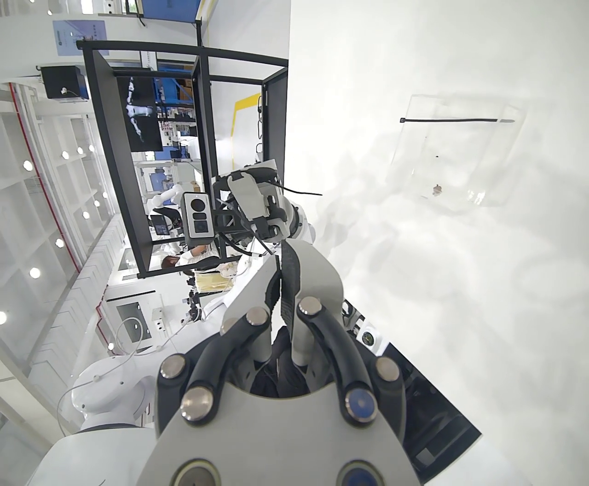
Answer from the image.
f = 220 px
### Which is the far one, the spot at x=232, y=153 or the spot at x=511, y=257?
the spot at x=232, y=153

### Straight-line distance, the spot at x=436, y=312 to the spot at x=134, y=249? Round it.
approx 1.0 m

### Along the viewing direction, how far away is the spot at x=134, y=249? Round it.
Close to 0.9 m.

### For the spot at x=237, y=94 and the spot at x=436, y=312, how much farther from the camera is the first? Round it.
About 2.4 m.

### Determine whether the spot at x=74, y=228 or the spot at x=228, y=113 is closer to the camera.
Looks like the spot at x=228, y=113.

